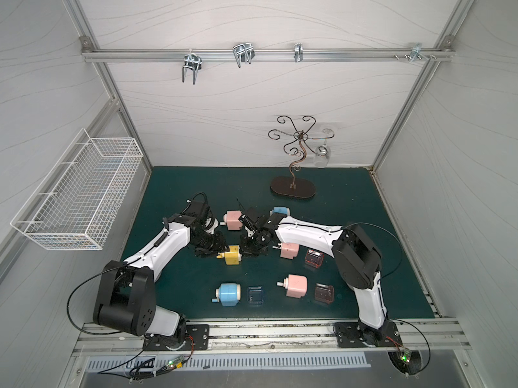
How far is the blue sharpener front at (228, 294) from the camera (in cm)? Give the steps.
True span ~ 8.4 cm
Endpoints: (215, 294), (241, 294)
Span in the image = 241 - 215 = 26 px
Focal length ~ 240 px
Distance from the camera = focal length * true span / span in the image = 240 * 8.4 / 26 = 77.5 cm
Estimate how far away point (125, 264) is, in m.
0.454
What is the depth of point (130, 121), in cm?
103.3
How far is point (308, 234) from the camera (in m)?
0.585
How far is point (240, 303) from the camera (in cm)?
81.1
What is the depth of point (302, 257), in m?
0.895
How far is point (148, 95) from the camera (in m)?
0.954
